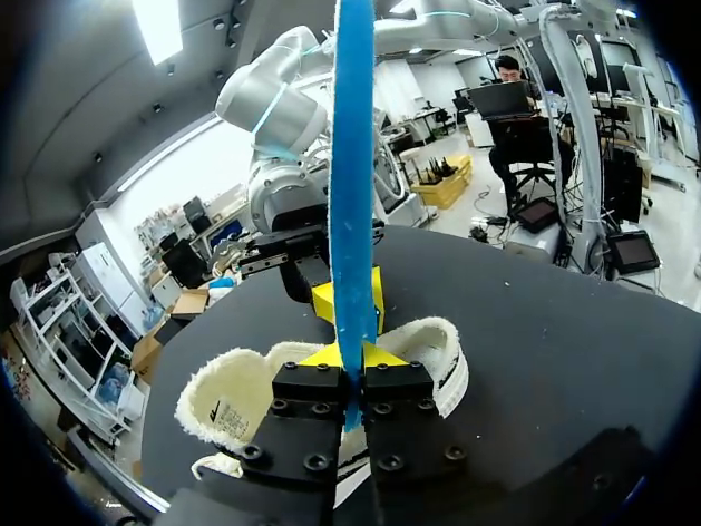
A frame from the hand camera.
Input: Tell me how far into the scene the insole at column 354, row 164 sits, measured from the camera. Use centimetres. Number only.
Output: 6.0
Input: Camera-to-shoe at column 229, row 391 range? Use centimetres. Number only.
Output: 11.3
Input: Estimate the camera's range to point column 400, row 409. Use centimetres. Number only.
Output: 6.7
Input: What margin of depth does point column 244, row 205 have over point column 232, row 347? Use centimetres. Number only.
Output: 357.3
